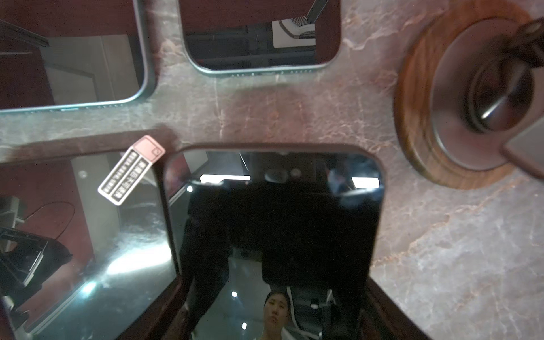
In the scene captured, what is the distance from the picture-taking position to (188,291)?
3.05 inches

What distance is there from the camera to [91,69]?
76 millimetres

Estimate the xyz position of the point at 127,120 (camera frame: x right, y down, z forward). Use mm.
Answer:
(-64, -19, 86)

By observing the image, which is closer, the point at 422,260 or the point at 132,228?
the point at 132,228

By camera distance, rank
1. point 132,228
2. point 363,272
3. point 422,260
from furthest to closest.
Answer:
1. point 422,260
2. point 132,228
3. point 363,272

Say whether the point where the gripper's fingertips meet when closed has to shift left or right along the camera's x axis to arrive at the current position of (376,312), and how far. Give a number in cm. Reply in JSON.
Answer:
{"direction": "right", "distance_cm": 3.8}

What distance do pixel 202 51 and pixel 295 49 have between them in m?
0.04

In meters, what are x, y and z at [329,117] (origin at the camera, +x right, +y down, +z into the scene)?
(0.031, -0.023, 0.099)

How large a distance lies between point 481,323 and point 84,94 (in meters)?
0.26

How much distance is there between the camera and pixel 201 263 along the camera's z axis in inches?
2.86

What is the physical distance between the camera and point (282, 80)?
93mm

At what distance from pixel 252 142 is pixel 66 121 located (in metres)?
0.08

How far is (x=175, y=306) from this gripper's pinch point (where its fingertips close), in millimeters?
41

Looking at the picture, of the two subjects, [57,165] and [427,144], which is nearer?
[57,165]

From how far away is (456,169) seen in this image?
0.10 m

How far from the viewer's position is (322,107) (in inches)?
3.84

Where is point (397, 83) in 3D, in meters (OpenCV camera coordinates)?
(0.068, -0.040, 0.101)

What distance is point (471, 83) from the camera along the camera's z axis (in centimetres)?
9.4

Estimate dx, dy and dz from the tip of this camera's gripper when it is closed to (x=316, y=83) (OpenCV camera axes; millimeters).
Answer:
(25, -89, 1)

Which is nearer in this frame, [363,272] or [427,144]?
[363,272]

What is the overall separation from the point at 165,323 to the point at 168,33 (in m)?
0.11

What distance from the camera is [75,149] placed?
0.280 ft

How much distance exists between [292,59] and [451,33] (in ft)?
0.27

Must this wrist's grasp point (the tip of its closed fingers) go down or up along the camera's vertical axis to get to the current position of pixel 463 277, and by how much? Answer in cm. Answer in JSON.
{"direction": "down", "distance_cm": 1.8}

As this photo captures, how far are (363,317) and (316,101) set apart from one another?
0.09 metres

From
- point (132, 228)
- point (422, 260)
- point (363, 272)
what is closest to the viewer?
point (363, 272)

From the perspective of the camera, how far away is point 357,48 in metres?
0.10
